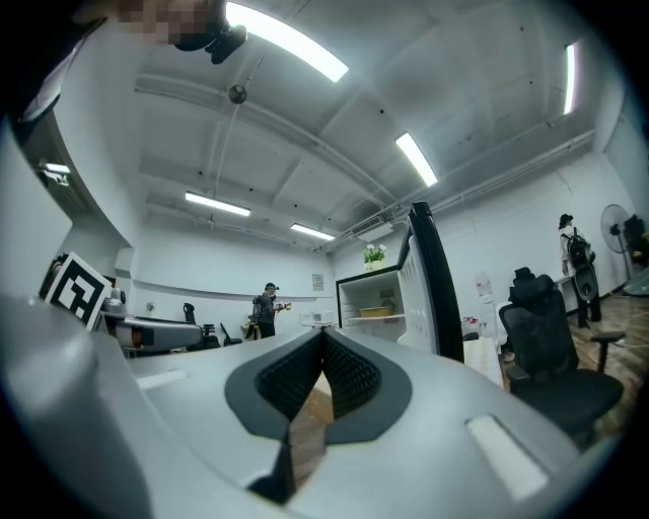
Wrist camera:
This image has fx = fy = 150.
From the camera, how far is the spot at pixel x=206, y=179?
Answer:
Maybe 232.1 cm.
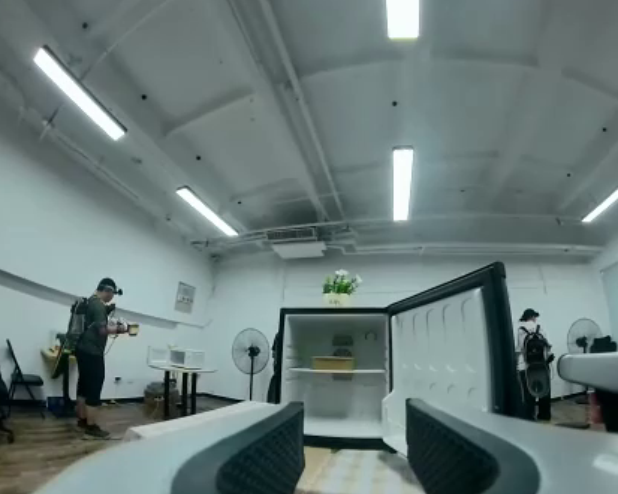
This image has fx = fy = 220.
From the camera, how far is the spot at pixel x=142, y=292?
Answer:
Maybe 342.9 cm.
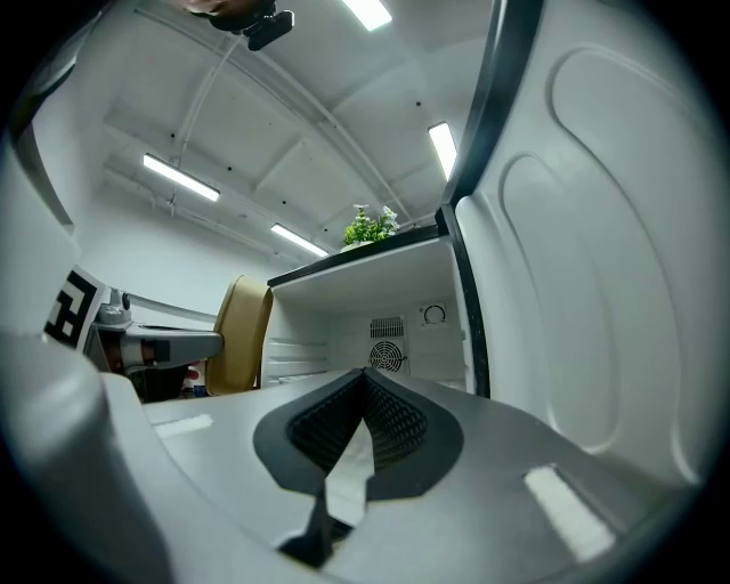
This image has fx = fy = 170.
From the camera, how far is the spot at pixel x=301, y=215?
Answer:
Maybe 309.2 cm.
